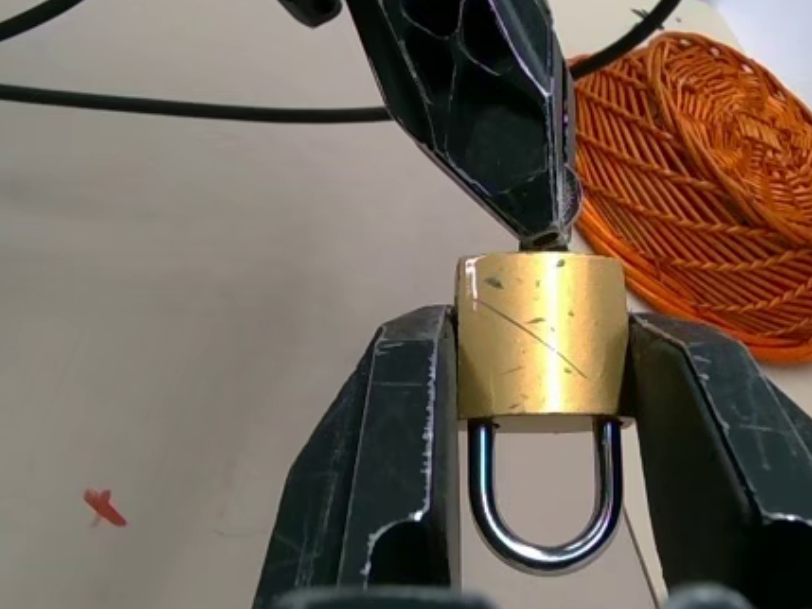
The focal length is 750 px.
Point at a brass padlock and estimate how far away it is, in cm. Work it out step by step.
Location: (544, 328)
Endpoints: (542, 252), (542, 572)
Size in the image = 572 - 252 = 320 px
Actual size: about 4.3 cm
Depth = focal length * actual size / size in the image = 750 * 4.3 / 320 = 10.1 cm
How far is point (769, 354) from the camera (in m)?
0.455
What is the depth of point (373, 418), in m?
0.072
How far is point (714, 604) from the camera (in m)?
0.059
